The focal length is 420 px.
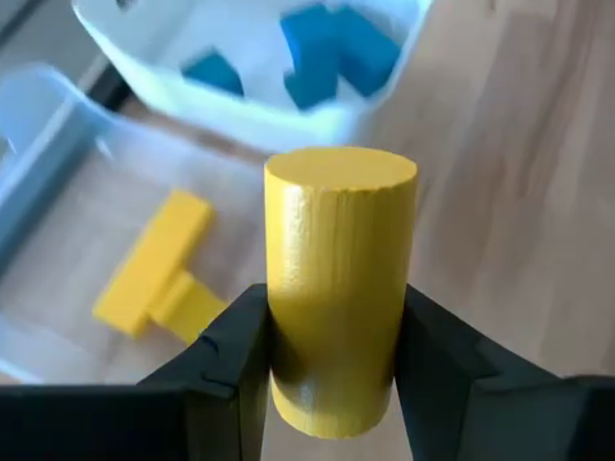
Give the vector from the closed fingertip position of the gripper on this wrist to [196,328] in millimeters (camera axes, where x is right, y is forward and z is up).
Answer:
(-66, 113, -33)

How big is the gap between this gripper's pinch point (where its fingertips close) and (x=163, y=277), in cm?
15.5

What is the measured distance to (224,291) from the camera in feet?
0.827

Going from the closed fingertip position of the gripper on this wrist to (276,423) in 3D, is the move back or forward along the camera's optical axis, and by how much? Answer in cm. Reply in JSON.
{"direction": "forward", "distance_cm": 11.4}

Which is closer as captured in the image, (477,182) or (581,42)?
(477,182)

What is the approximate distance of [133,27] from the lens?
0.280 meters

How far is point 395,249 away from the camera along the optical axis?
0.080 metres

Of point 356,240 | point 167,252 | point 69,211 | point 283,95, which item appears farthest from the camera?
point 283,95

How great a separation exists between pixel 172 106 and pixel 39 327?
6.47 inches

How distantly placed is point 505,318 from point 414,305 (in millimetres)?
180

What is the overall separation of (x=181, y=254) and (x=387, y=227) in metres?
0.187

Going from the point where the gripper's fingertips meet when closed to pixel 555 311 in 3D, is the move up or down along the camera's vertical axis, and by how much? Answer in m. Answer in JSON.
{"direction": "down", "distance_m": 0.027}

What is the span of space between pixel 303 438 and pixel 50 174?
0.736 ft

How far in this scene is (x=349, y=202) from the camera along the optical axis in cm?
7.3

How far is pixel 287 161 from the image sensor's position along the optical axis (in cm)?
8.7

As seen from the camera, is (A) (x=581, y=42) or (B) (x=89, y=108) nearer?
(B) (x=89, y=108)

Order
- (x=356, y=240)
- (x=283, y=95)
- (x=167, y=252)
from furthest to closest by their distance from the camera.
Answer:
(x=283, y=95)
(x=167, y=252)
(x=356, y=240)

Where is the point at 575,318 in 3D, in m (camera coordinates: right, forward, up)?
(0.155, 0.242, -0.051)

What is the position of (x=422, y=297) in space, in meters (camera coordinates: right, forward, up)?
(0.026, 0.097, -0.016)

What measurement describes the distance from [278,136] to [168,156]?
8.7 cm

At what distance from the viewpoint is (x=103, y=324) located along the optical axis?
24.5 centimetres

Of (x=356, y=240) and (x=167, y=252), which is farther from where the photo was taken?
(x=167, y=252)

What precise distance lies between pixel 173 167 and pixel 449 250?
0.626ft

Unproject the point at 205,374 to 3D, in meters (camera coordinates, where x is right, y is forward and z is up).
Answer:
(-0.015, 0.061, -0.021)

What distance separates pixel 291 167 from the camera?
84 millimetres

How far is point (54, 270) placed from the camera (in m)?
0.258

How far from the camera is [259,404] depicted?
0.085 metres
